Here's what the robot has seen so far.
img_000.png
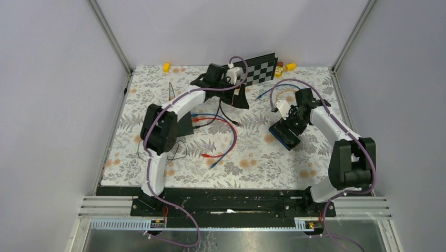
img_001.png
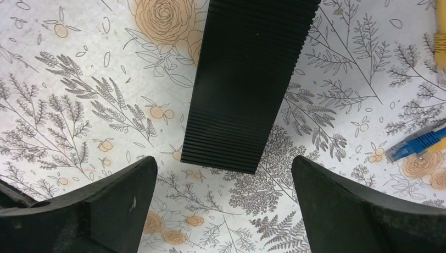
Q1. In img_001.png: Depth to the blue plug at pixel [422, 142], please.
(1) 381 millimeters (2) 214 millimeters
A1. 2

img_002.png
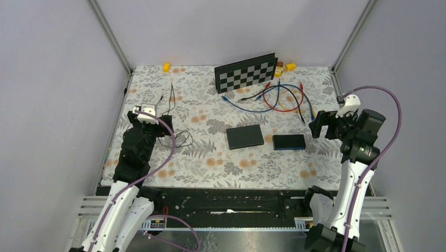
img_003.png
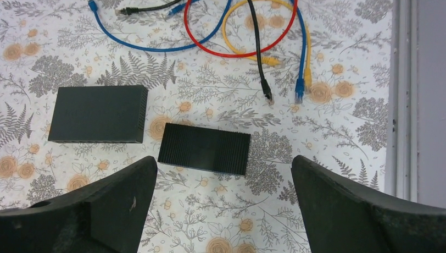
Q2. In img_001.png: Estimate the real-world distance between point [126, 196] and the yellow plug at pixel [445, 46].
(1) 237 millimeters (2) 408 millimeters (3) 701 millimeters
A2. 1

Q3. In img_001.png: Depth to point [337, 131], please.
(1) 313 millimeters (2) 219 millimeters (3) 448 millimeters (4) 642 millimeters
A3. 2

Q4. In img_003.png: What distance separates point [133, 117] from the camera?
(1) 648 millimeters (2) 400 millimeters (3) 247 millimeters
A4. 2

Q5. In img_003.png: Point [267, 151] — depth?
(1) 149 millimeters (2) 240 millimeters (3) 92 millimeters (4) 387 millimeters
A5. 4

